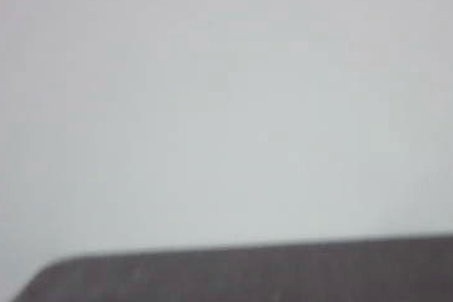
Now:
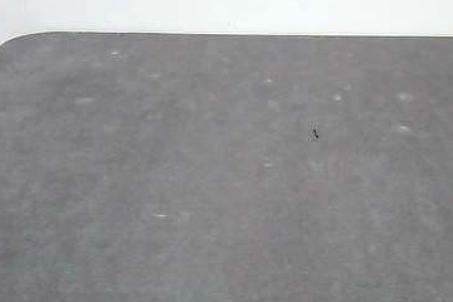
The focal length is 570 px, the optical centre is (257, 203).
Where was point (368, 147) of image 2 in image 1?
out of view
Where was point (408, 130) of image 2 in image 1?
out of view
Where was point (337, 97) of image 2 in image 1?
out of view
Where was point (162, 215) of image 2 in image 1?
out of view
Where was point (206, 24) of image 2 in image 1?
[218, 240]
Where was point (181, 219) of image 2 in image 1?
out of view
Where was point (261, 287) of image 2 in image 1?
out of view
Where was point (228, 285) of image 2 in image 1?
out of view
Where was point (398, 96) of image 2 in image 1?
out of view
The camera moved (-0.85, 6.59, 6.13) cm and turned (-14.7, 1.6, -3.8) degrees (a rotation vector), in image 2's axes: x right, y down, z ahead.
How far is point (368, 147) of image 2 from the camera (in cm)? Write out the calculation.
Match in image 1: out of view, so can't triangulate
Estimated depth ≈ 45.8 cm
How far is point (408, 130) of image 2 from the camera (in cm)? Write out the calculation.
Match in image 1: out of view, so can't triangulate
Estimated depth ≈ 48.7 cm
